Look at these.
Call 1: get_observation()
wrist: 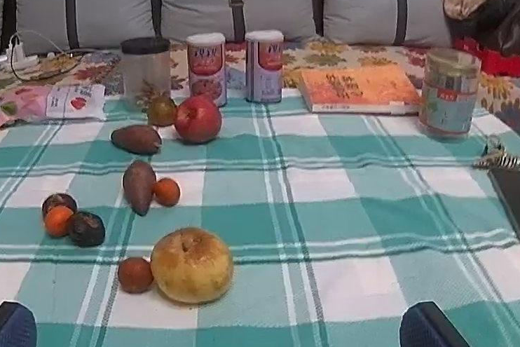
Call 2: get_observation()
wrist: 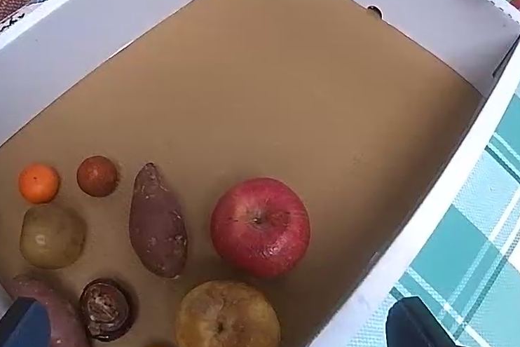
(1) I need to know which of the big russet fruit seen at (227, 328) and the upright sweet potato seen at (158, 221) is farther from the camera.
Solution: Between the big russet fruit seen at (227, 328) and the upright sweet potato seen at (158, 221), the object deeper in the scene is the upright sweet potato.
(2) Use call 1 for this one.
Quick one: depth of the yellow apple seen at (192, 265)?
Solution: From the look of it, the yellow apple seen at (192, 265) is 0.330 m from the camera.
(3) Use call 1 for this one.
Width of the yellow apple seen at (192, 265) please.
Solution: The breadth of the yellow apple seen at (192, 265) is about 0.065 m.
